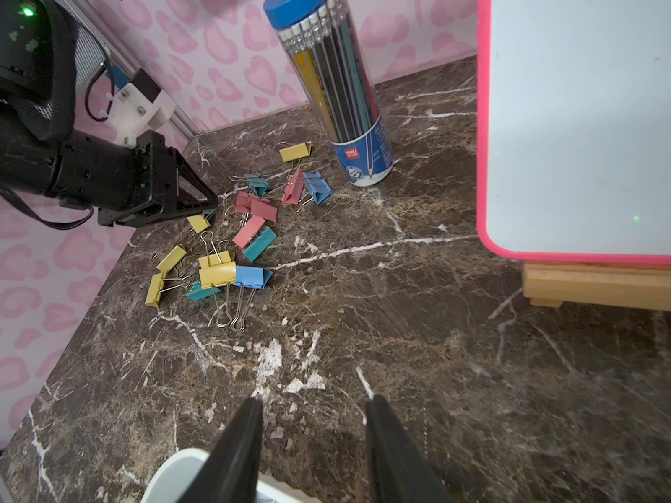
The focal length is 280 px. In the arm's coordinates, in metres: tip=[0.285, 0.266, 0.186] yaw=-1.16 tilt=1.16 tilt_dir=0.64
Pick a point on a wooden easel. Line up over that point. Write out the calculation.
Wooden easel: pixel (607, 287)
Spot straight below the gripper: (415, 449)
Error right in the image ≈ 0.135 m
Error up in the image ≈ 0.068 m
Image right, in the arm's axes = (cos(yaw), sin(yaw)) = (cos(-1.16), sin(-1.16)) = (0.399, -0.917)
Image up, in the arm's axes = (-sin(yaw), cos(yaw)) = (0.917, 0.399)
Move = error right × image right + error up × image up = 0.135 × (0.399, -0.917) + 0.068 × (0.917, 0.399) = (0.116, -0.097) m
Goal = tip + move = (0.285, 0.266) + (0.116, -0.097) = (0.401, 0.169) m
Length of the move = √(0.116² + (-0.097)²) = 0.151 m
Already lined up (within 0.02 m)? 0.151 ≥ 0.02, so no
